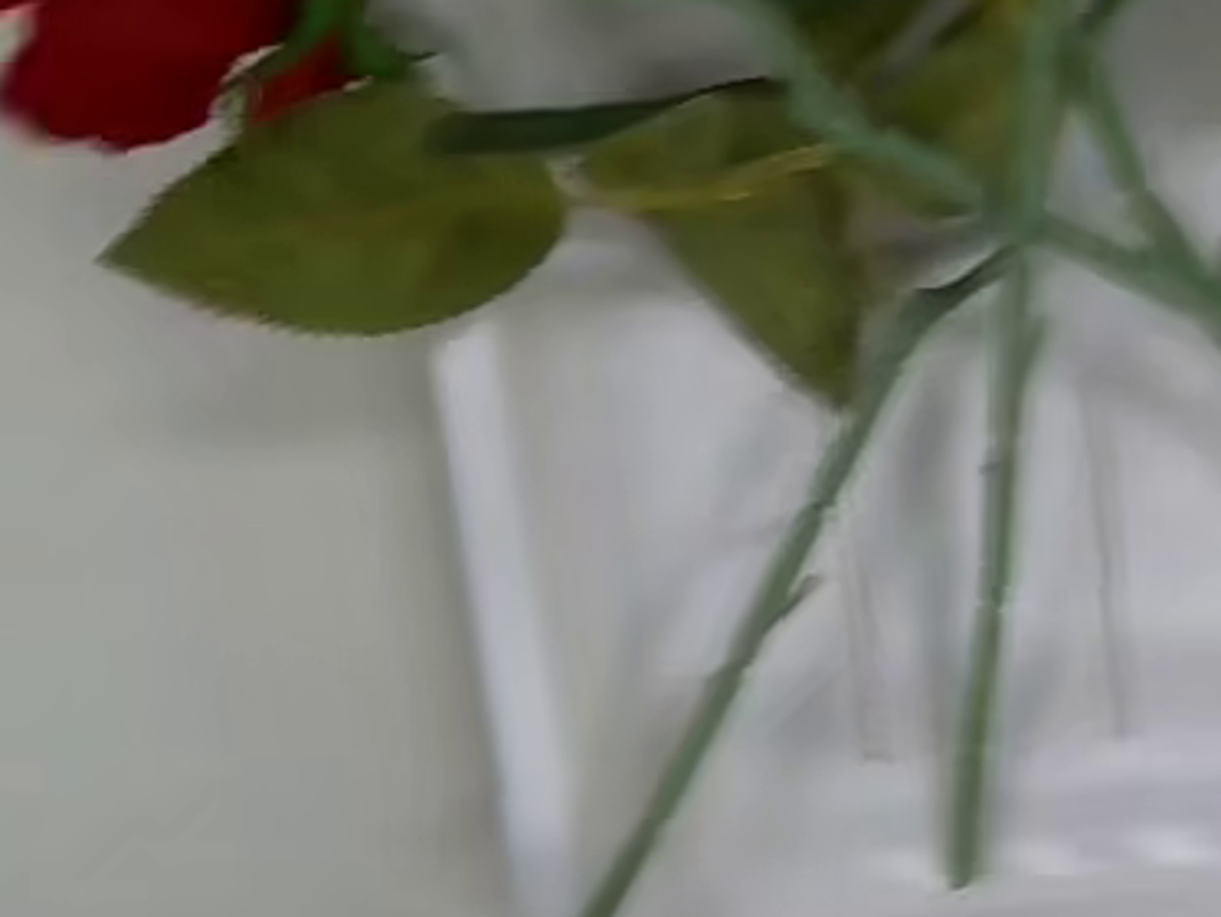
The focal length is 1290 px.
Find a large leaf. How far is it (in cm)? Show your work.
Pixel: (338, 214)
Edge pixels: (142, 277), (539, 164)
Apparent size = √((539 − 142)² + (277 − 164)²) = 413 px
Real size ≈ 7.1 cm
Distance = focal length × real size / apparent size = 1290 × 7.1 / 413 = 22.2 cm
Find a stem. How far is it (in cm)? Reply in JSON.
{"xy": [770, 607], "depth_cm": 26.1}
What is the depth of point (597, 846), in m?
0.25
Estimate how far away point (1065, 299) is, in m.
0.25
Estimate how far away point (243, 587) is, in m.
0.29
